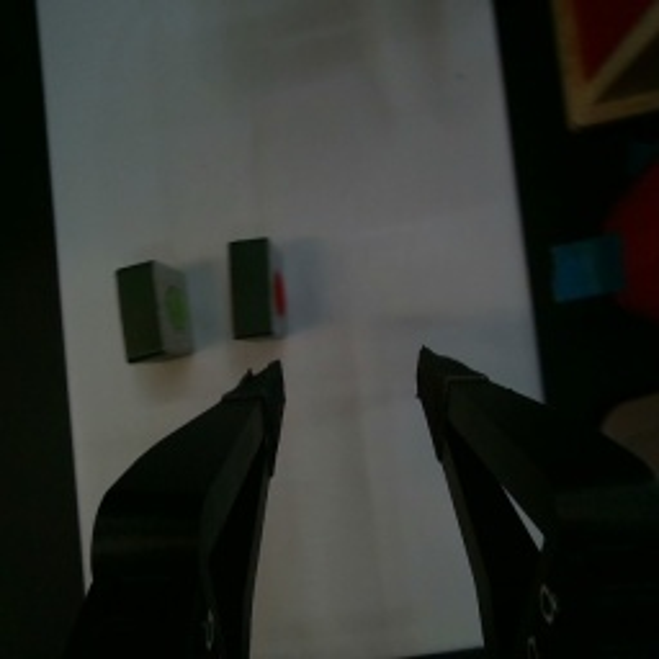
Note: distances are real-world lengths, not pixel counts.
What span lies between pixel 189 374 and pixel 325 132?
0.134 meters

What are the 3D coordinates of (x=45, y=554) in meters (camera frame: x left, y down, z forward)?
(0.178, 0.104, 0.246)

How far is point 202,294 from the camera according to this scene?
0.240 m

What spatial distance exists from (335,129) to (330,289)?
0.070 m

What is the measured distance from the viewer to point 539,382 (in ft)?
0.733

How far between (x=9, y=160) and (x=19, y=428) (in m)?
0.127

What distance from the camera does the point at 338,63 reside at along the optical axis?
23.6cm

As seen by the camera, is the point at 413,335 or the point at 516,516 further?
the point at 413,335

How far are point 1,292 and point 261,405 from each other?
236mm

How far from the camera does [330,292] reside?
233 millimetres

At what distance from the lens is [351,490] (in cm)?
22.9

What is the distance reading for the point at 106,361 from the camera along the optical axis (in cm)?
24.4

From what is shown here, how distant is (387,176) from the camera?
0.760ft

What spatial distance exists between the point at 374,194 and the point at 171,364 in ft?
0.466

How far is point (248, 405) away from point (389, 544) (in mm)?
151

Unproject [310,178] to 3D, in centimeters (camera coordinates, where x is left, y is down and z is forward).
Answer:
(1.3, -6.6, 23.5)

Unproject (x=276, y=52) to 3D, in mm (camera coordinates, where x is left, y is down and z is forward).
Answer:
(33, -124, 239)

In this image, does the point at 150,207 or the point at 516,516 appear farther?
the point at 150,207

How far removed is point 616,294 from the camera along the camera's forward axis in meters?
0.221

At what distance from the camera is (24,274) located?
251 mm
